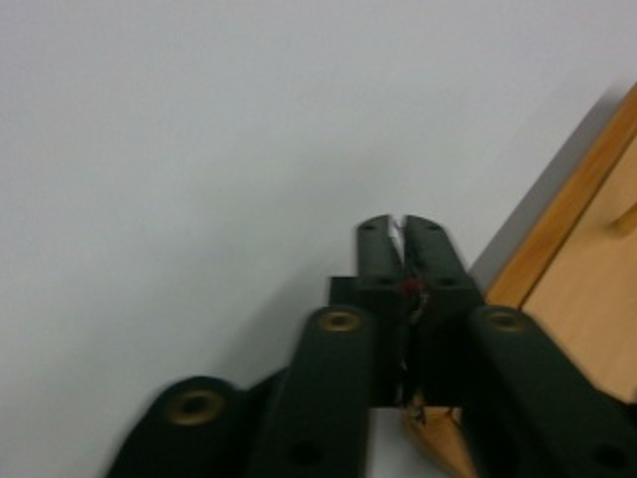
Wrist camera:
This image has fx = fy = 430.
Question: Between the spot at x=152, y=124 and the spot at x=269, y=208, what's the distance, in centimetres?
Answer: 6.3 cm

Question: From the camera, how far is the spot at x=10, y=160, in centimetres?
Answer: 17.3 cm

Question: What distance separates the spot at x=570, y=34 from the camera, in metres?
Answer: 0.201 m

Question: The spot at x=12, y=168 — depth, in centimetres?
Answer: 17.2 cm

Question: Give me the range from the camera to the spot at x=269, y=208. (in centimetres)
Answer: 16.1 cm

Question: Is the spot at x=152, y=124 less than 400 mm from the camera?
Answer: yes

